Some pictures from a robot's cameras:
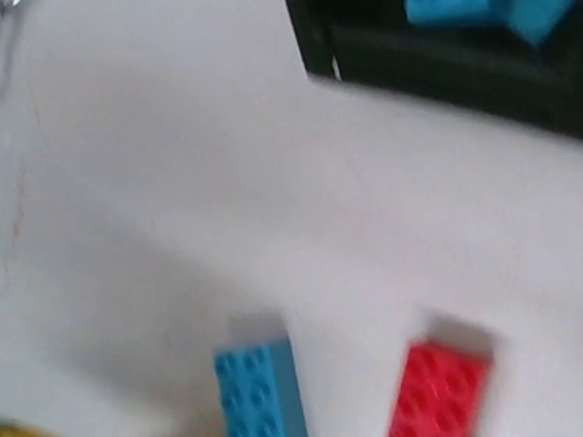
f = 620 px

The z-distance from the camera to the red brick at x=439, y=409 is 234 mm.
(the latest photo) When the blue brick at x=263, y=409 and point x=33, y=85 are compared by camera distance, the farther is point x=33, y=85.
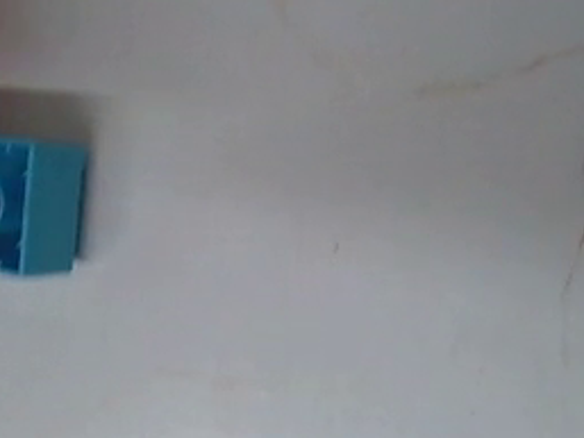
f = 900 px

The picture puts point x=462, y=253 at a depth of 185 mm.
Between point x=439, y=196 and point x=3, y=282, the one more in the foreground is point x=439, y=196.
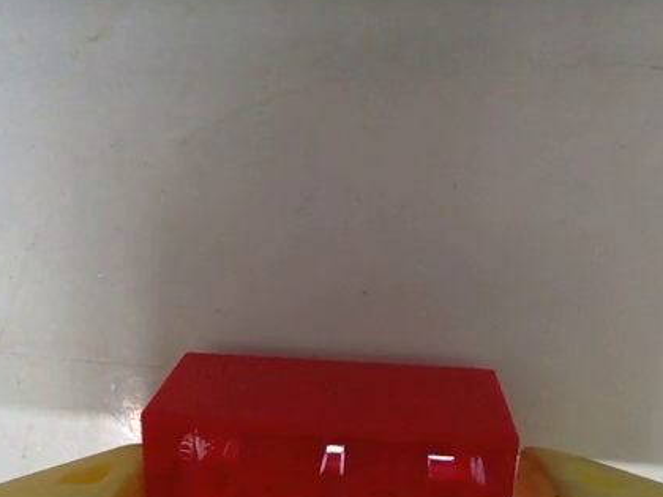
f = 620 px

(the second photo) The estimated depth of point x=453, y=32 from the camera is 186 mm.
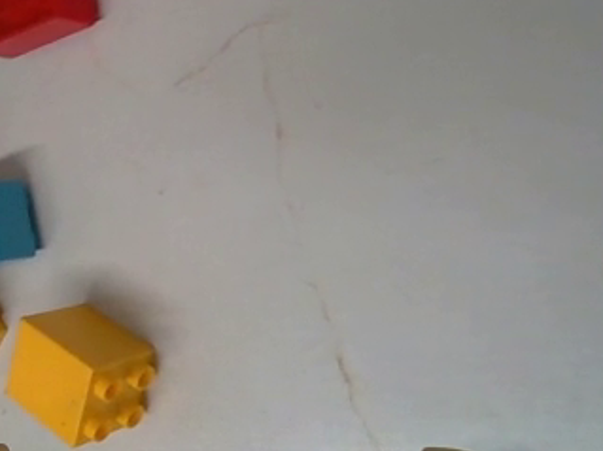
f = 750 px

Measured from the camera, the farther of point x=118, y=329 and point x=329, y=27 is point x=118, y=329.
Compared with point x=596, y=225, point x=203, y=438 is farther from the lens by 66 mm.
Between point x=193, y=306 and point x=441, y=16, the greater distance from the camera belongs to point x=193, y=306.
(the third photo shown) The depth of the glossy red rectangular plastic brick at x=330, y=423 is 79 mm.
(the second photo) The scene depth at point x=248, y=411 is 204 mm.
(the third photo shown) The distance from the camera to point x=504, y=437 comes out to 78 mm.
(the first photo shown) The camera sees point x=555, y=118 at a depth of 202 mm.
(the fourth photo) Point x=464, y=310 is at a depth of 205 mm.
